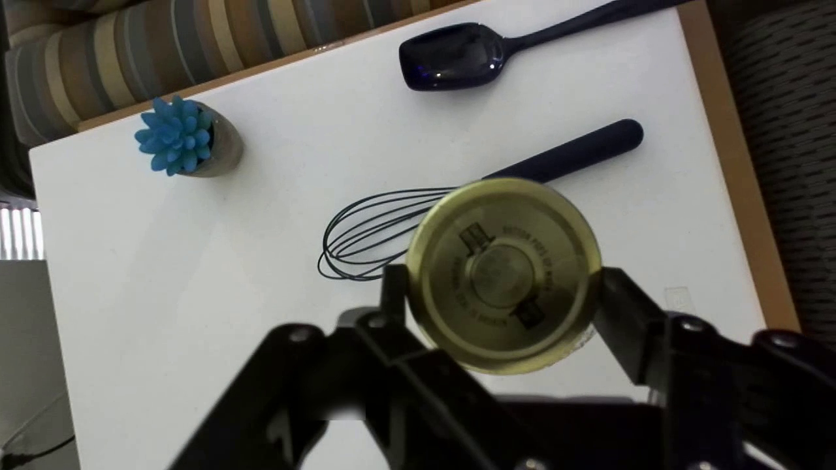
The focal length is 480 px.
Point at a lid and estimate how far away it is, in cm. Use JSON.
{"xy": [503, 256], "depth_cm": 15.7}
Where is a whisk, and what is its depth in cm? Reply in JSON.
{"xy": [381, 217], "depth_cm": 41.1}
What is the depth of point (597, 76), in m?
0.382
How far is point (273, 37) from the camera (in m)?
0.499
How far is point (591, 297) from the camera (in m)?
0.156
